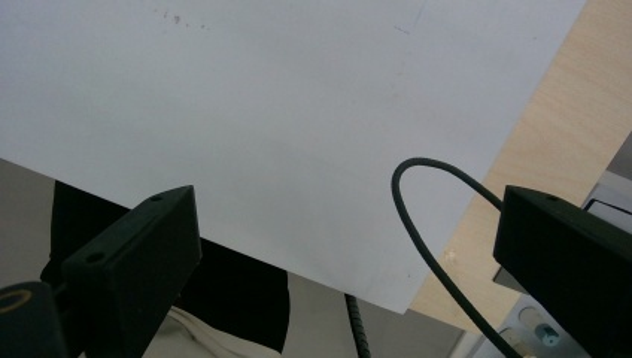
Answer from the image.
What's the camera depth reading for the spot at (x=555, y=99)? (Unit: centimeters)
31.4
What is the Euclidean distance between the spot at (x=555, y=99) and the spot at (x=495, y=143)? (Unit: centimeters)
7.7
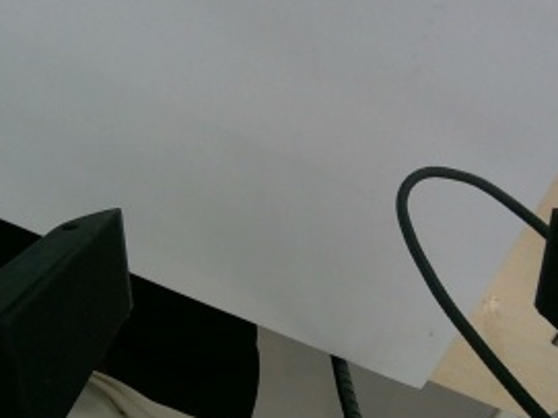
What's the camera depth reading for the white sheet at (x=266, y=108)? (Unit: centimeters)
28.4
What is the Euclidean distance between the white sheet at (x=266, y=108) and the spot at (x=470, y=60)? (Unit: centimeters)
13.0
